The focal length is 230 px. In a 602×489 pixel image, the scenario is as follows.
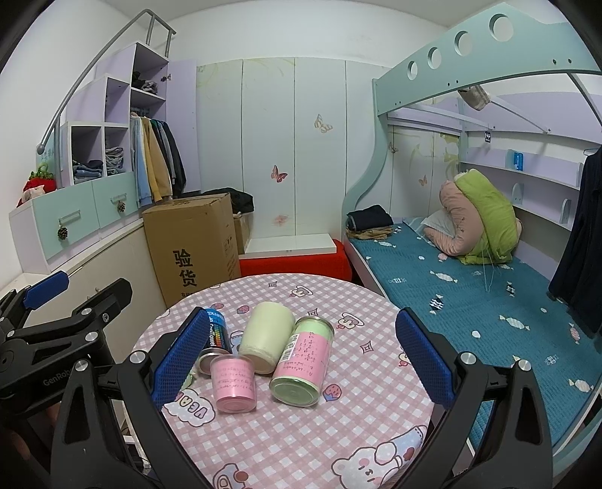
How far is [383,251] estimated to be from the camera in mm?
1398

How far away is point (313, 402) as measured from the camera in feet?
0.829

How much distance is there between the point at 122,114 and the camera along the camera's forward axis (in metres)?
0.879

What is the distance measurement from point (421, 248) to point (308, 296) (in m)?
1.194

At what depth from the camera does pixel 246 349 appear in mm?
301

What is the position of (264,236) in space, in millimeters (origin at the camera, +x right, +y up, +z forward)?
(-289, 70, 1829)

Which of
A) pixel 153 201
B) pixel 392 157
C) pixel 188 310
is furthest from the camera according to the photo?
pixel 392 157

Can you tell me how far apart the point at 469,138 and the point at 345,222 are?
143.8 cm

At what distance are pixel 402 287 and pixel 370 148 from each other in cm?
112.9

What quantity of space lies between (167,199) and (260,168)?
2.321 ft

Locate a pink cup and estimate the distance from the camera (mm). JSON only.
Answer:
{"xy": [233, 384], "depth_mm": 245}

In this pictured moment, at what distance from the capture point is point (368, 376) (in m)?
0.304

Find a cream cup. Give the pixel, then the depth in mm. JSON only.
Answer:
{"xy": [265, 339], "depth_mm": 316}

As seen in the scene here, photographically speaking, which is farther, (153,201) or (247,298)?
(153,201)

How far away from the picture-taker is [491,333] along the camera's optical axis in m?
0.617

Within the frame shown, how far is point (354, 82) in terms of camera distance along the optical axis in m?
1.432

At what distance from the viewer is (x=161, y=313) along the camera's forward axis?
3.792 feet

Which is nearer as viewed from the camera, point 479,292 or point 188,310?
point 188,310

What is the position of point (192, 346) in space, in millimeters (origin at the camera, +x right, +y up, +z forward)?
(-48, -45, 88)
